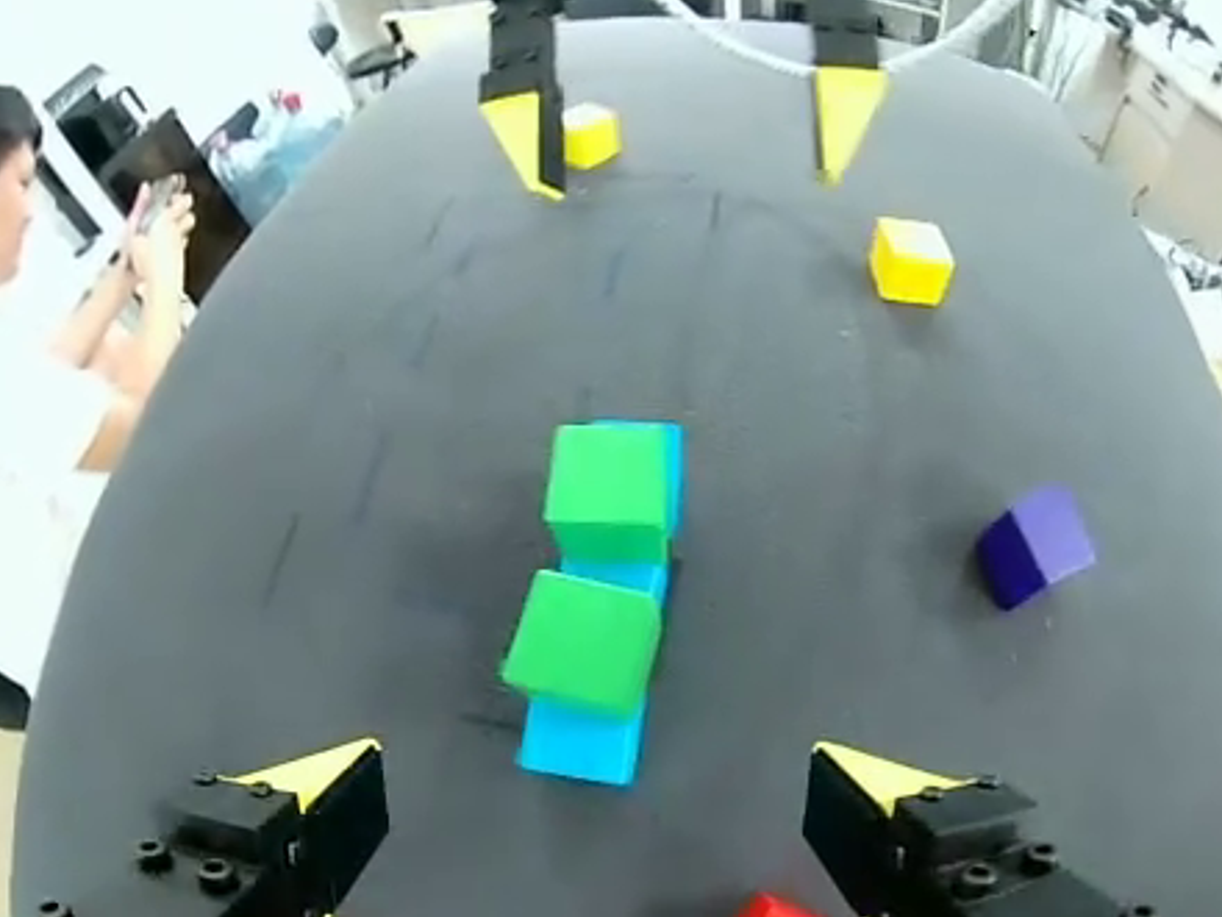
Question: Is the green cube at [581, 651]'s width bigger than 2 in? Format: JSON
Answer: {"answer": false}

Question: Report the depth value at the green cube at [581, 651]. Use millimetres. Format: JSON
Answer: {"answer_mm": 137}

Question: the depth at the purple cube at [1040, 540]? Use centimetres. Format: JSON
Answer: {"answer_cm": 15.5}

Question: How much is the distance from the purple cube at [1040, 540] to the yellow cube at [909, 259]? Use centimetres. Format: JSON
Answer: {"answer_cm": 13.9}

